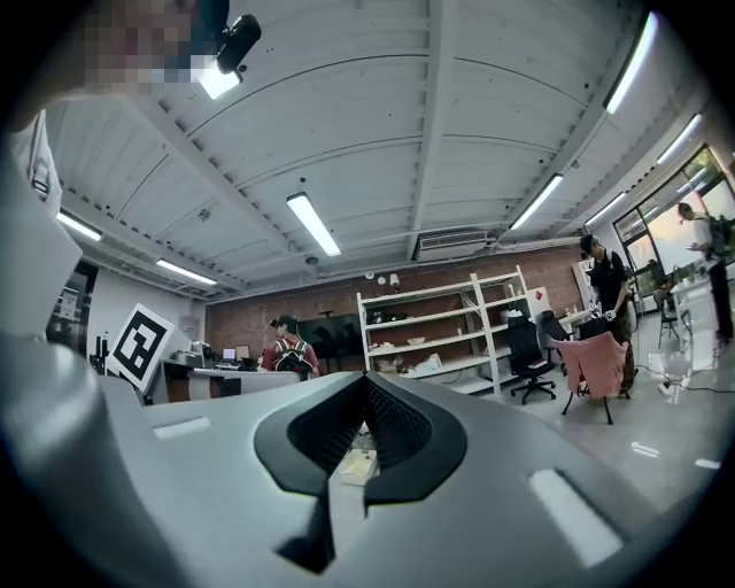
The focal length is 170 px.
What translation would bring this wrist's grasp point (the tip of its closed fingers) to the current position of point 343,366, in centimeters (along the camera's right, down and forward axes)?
(-41.9, 136.1, 292.8)

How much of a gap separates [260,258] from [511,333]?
4.432 m

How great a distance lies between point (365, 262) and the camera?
11.766 ft

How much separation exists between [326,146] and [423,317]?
247.3 cm

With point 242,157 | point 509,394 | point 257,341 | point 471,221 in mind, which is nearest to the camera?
point 242,157

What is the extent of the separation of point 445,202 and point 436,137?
1209mm

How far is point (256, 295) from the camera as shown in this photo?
12.486ft

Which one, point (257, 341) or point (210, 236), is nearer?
point (210, 236)

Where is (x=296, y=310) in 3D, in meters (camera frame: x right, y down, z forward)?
(-1.502, 0.436, 3.556)

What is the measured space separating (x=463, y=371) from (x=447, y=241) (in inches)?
92.01

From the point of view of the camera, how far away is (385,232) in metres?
2.773

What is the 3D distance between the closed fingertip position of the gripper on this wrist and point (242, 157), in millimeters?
1966

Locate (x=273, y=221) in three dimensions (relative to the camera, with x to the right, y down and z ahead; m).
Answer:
(-1.248, -0.929, 2.079)

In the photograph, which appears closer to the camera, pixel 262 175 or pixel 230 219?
pixel 262 175

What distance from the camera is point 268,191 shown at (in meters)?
1.594

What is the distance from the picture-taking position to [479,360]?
2.357 metres

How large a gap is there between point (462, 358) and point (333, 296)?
8.868 ft

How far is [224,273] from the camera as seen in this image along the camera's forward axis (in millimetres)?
2939

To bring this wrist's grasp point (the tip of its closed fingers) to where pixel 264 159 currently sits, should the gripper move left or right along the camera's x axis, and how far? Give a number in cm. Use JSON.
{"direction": "left", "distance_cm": 92.6}

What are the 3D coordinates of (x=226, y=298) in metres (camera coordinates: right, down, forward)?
(-3.689, 0.203, 3.849)

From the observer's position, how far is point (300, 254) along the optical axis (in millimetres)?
2562

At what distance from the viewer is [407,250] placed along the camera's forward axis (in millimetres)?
3316

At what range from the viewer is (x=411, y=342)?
262.8 centimetres

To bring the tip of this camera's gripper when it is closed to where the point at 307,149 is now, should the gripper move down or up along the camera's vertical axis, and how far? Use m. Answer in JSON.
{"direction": "up", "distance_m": 1.297}

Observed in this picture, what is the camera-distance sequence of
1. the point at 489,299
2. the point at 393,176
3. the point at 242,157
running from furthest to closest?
1. the point at 489,299
2. the point at 393,176
3. the point at 242,157

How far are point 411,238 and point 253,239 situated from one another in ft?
8.243

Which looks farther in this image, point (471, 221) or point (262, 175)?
point (471, 221)
